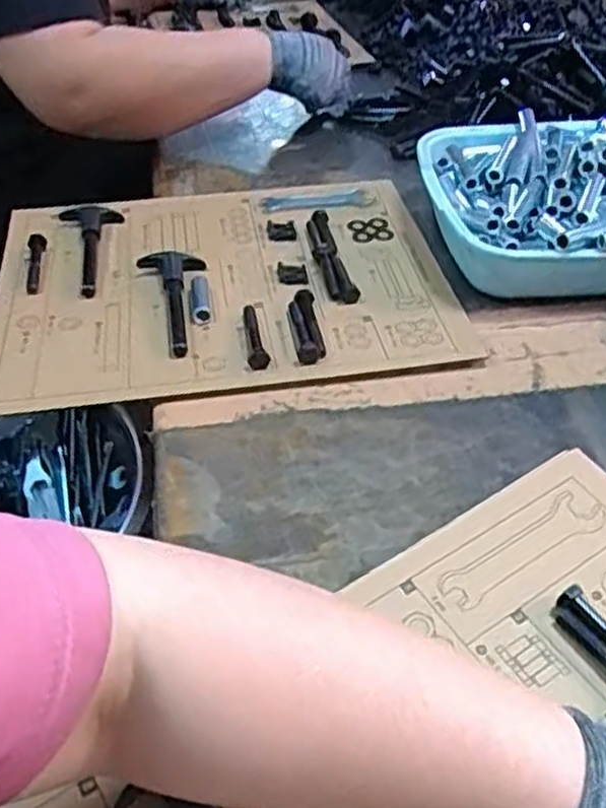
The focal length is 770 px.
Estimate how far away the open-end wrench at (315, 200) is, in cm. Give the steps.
Edge pixels: (260, 204), (368, 197)
Physical span across the view ≈ 10.9 cm
Span in the image = √((368 − 260)² + (204 − 197)²) = 108 px
Depth = focal length × physical span / span in the image = 770 × 10.9 / 108 = 77.7 cm
